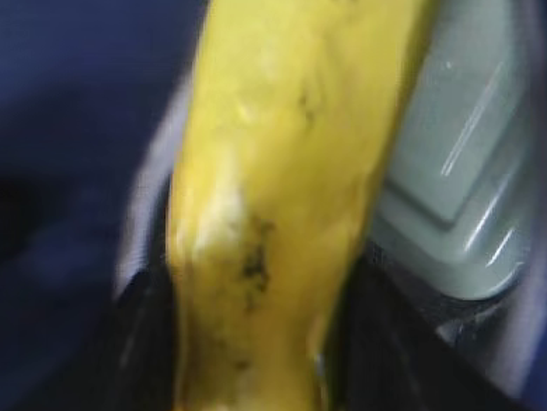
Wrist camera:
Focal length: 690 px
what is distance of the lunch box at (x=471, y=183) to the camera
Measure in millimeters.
139mm
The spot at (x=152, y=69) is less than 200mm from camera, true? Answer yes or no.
Yes
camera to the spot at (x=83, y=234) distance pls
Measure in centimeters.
17.4cm
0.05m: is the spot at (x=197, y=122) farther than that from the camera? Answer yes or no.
Yes
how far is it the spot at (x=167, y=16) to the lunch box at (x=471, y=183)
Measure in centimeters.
7.5cm
